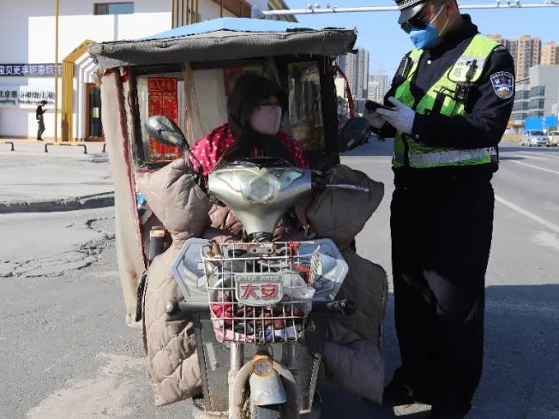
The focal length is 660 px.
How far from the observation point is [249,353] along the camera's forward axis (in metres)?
2.59

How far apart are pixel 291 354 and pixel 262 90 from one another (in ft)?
4.14

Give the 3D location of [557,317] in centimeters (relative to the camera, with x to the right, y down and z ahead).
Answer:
(208, 80, 515)

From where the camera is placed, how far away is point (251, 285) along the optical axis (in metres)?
2.39

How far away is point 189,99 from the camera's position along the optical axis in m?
4.27

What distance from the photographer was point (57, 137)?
27.5 m

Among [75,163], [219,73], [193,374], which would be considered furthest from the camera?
[75,163]

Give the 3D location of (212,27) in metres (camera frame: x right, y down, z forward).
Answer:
(-0.40, -1.07, 3.83)

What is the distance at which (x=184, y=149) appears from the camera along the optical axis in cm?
308

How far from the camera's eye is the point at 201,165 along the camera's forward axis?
3.10 meters

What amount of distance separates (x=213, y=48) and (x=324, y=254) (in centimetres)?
116

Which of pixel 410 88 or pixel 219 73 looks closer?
pixel 410 88

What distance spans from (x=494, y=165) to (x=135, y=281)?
7.31 ft

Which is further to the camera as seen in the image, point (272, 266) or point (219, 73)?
point (219, 73)

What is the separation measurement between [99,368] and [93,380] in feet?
0.65

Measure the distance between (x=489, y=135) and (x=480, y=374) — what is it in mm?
1179

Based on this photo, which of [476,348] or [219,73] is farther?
[219,73]

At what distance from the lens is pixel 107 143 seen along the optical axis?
12.9ft

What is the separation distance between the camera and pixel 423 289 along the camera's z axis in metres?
3.41

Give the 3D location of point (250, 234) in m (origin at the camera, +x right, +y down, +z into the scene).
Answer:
(-0.12, 0.10, 2.79)

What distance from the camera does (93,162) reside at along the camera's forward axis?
1856cm

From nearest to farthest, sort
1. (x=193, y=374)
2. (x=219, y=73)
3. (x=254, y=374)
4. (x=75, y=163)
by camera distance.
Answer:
(x=254, y=374) < (x=193, y=374) < (x=219, y=73) < (x=75, y=163)

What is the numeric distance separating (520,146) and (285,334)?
55.6m
